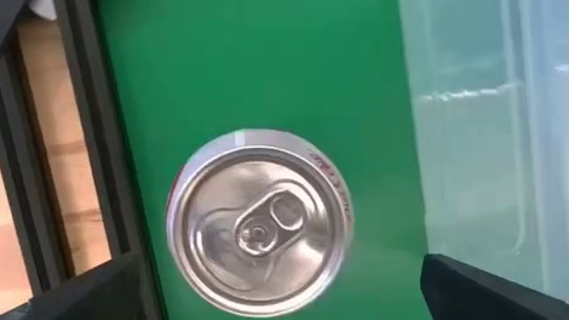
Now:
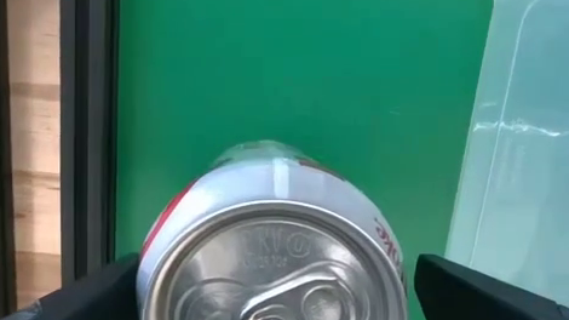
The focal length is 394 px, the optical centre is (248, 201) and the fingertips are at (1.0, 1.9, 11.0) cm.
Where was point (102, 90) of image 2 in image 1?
[115, 131]
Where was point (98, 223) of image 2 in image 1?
[137, 238]
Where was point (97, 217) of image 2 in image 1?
[135, 233]
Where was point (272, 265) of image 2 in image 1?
[247, 192]
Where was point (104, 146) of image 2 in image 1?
[127, 175]
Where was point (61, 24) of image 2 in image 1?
[73, 88]
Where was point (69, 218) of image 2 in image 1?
[114, 239]
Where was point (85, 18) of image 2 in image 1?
[91, 81]
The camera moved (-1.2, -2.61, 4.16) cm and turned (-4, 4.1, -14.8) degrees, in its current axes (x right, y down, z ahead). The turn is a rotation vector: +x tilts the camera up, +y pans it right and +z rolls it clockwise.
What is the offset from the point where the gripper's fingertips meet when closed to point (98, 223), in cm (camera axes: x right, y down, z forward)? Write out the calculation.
Same point in image 1: (137, 238)
Lens distortion: small
With the camera's turn undone = (137, 238) rotated by (4, -4.1, 14.8) degrees = (104, 177)
Parallax in y = 177 - 223 = -46 px
Pixels from centre = 177 - 201 = -24 px
Depth = (focal length × move down - pixels from centre × move ahead) / parallax = (394 × (-2.61) - (-24) × 4.16) / (-46) = (-1028.34 - (-99.84)) / (-46) = -928.5 / (-46) = 20.2 cm
Right of the camera = (x - centre x) × depth / focal length = (98 - 248) × 20.2 / 394 = -7.7 cm
Down from the camera = (y - centre y) × depth / focal length = (223 - 201) × 20.2 / 394 = 1.1 cm
From the fingertips = (right, down, depth) - fingertips = (-7.7, 1.1, 20.2) - (1.0, 1.9, 11.0) = (-8.7, -0.8, 9.2) cm
Is that point where the fingertips would close? no
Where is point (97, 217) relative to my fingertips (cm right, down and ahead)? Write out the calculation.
Same point in image 1: (135, 233)
Lens distortion: small
With the camera's turn undone = (135, 233) rotated by (4, -4.1, 14.8) degrees = (103, 172)
Parallax in y = 172 - 217 = -45 px
Pixels from centre = 172 - 201 = -29 px
Depth = (focal length × move down - pixels from centre × move ahead) / parallax = (394 × (-2.61) - (-29) × 4.16) / (-45) = (-1028.34 - (-120.64)) / (-45) = -907.7 / (-45) = 20.2 cm
Right of the camera = (x - centre x) × depth / focal length = (97 - 248) × 20.2 / 394 = -7.7 cm
Down from the camera = (y - centre y) × depth / focal length = (217 - 201) × 20.2 / 394 = 0.8 cm
From the fingertips = (right, down, depth) - fingertips = (-7.7, 0.8, 20.2) - (1.0, 1.9, 11.0) = (-8.7, -1.1, 9.2) cm
Is that point where the fingertips would close? no
